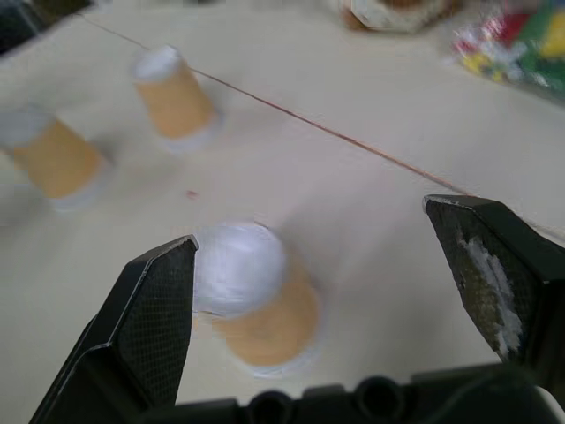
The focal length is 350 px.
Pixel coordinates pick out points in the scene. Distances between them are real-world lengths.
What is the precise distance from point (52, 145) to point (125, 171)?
0.072 m

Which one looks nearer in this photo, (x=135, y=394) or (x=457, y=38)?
(x=135, y=394)

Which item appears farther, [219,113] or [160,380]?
[219,113]

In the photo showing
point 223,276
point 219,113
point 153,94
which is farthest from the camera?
point 219,113

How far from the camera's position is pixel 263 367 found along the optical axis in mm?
214

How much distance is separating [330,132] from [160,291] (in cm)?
30.0

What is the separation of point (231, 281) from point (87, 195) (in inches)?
9.74

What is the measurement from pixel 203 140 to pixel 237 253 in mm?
217

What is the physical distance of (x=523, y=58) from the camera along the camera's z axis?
0.293 m

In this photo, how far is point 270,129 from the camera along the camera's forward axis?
1.206ft

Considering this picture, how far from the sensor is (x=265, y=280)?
0.557 ft

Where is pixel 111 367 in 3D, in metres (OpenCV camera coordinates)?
(-0.029, 0.027, 0.060)

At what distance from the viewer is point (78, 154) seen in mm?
332

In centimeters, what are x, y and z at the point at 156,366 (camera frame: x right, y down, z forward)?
(-2.5, 3.1, 7.0)

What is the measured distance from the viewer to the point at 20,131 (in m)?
0.294

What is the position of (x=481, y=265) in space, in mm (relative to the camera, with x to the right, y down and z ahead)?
(43, 11, 73)

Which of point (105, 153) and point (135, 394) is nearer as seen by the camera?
point (135, 394)

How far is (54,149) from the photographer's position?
31.2cm

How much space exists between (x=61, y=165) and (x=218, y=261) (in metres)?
0.232

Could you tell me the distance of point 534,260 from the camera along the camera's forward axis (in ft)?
0.198

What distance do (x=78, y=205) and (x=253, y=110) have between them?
208 mm

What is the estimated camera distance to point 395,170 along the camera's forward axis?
0.995 ft

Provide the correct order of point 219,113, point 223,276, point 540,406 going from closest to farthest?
point 540,406 < point 223,276 < point 219,113
